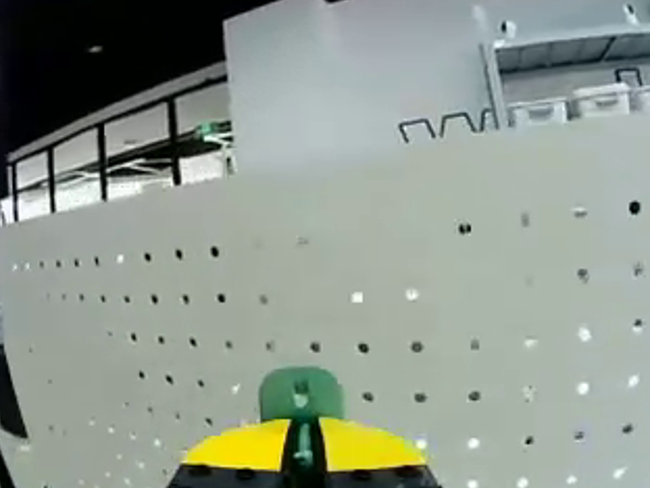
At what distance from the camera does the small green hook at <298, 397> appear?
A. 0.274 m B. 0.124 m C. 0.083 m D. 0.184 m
B. 0.124 m
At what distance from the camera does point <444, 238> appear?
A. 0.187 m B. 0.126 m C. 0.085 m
A. 0.187 m
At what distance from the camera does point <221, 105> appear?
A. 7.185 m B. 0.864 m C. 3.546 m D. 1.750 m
C. 3.546 m
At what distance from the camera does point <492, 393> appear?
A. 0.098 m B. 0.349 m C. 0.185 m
C. 0.185 m
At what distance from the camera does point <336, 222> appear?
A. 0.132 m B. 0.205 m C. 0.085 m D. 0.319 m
B. 0.205 m
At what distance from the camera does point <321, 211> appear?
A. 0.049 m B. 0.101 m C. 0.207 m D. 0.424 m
C. 0.207 m
